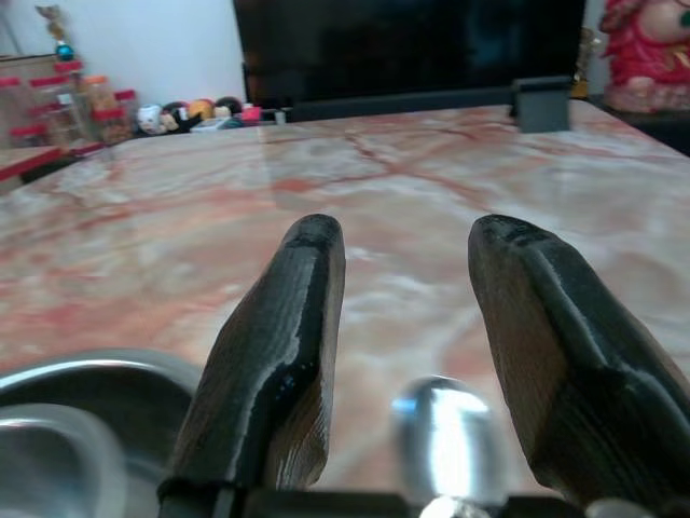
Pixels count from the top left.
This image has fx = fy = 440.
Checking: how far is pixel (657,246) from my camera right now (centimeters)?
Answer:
29
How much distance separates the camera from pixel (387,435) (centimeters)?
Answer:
18
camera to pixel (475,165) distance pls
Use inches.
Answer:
18
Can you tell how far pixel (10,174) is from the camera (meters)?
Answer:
0.80
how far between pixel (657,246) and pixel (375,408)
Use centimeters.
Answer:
23
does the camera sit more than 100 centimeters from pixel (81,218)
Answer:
no
